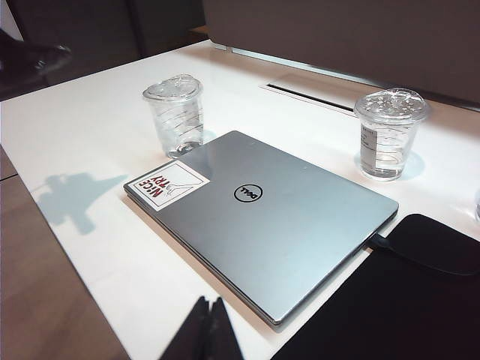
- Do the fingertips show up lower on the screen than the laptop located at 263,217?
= yes
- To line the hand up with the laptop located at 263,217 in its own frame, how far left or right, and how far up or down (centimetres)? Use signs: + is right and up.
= (2.8, -18.7)
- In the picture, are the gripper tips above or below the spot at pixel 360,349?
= above
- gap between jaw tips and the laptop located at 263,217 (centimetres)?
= 33.9
